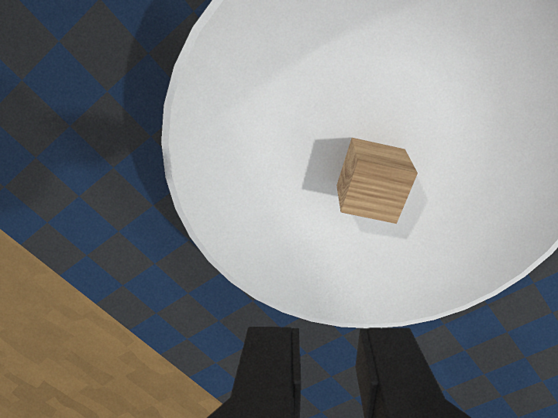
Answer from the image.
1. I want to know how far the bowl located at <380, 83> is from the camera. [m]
The bowl located at <380, 83> sits about 0.204 metres away.
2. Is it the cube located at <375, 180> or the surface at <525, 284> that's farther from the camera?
the surface at <525, 284>
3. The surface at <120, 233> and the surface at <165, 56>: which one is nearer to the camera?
The surface at <165, 56> sits closer.
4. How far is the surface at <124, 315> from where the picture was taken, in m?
I'd say 0.293 metres.
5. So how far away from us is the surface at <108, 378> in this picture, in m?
1.419 metres.
